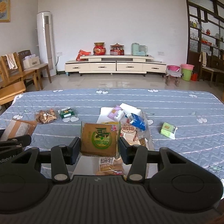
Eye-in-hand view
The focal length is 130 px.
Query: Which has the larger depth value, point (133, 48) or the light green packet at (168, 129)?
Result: point (133, 48)
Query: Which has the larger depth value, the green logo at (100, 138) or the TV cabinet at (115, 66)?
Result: TV cabinet
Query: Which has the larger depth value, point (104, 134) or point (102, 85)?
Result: point (102, 85)
